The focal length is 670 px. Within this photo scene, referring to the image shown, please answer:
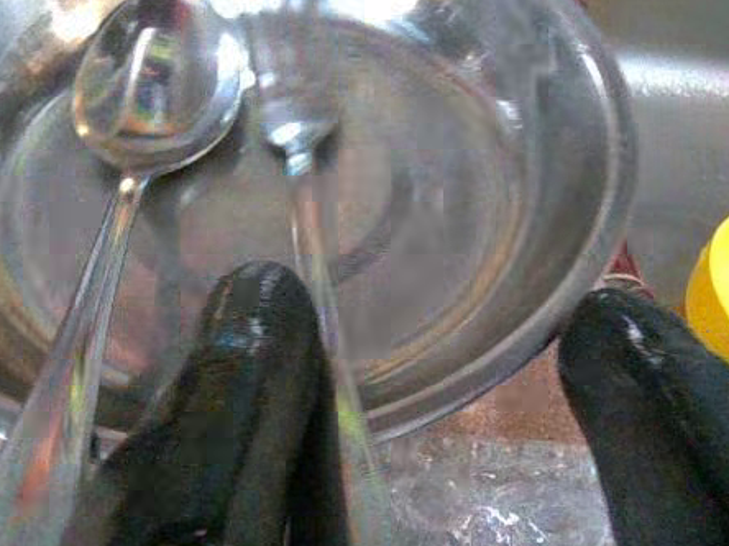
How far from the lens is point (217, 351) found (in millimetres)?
75

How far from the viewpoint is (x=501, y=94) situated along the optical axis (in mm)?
172

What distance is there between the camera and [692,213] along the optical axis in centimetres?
36.8

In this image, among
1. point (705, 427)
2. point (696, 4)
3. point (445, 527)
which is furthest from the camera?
point (696, 4)

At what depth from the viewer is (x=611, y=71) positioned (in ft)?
0.50

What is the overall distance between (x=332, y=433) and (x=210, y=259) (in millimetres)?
80

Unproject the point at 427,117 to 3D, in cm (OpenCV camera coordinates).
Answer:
(1.7, -4.2, 17.8)

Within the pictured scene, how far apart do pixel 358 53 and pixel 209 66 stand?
0.04 meters

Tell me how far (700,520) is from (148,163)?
0.459ft

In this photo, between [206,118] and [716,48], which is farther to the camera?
[716,48]

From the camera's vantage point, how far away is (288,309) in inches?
3.33

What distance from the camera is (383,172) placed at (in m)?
0.17

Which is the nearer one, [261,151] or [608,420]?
[608,420]

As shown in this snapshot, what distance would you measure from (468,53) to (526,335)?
9.4 cm

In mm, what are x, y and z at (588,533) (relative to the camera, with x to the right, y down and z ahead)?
(37, 43, 107)

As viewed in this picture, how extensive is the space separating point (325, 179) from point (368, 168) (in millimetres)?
12

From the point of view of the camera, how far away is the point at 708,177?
1.243ft

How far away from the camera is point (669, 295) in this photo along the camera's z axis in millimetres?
342

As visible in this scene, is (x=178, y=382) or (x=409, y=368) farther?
(x=409, y=368)

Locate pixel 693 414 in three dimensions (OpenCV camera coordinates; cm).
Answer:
(3.5, 1.5, 6.8)

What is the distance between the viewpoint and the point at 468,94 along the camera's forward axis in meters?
0.18

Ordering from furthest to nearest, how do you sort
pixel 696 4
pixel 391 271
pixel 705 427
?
1. pixel 696 4
2. pixel 391 271
3. pixel 705 427

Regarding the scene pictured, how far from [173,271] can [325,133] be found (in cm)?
5.5
